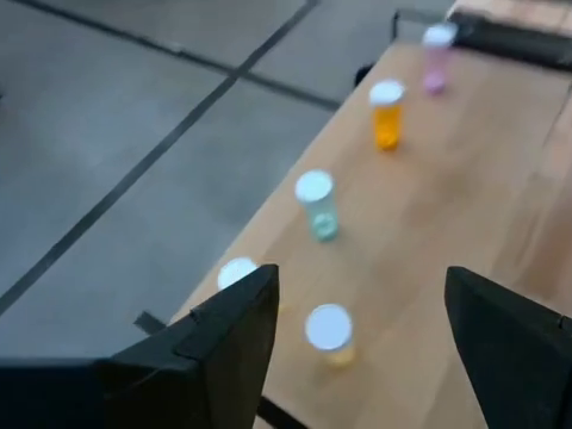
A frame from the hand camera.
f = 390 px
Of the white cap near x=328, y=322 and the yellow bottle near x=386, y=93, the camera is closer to the white cap.
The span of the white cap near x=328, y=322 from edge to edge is 1.0 in.
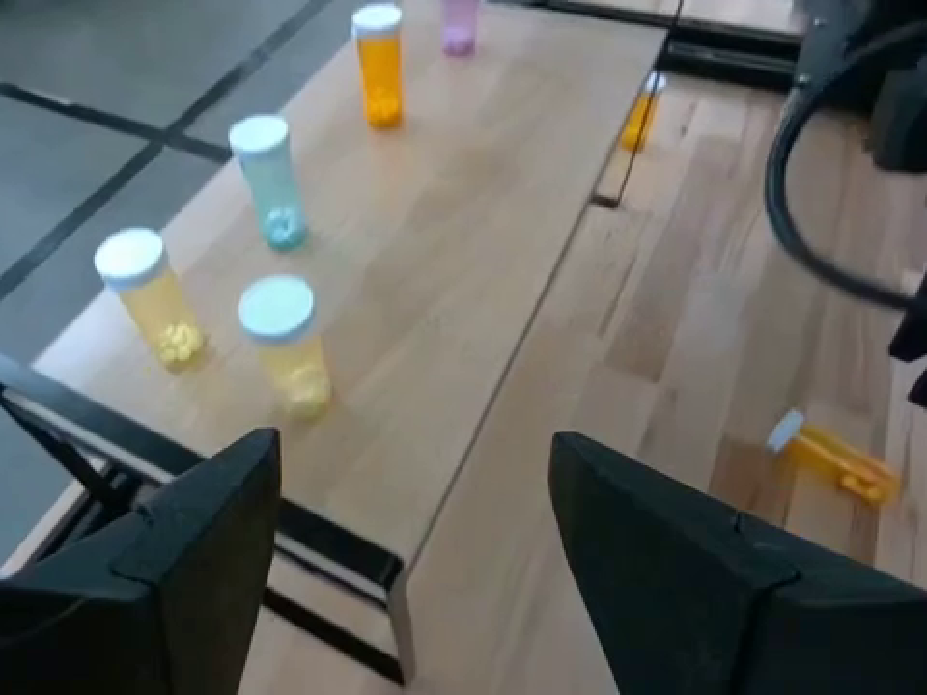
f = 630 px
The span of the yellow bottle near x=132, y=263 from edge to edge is 0.9 in.
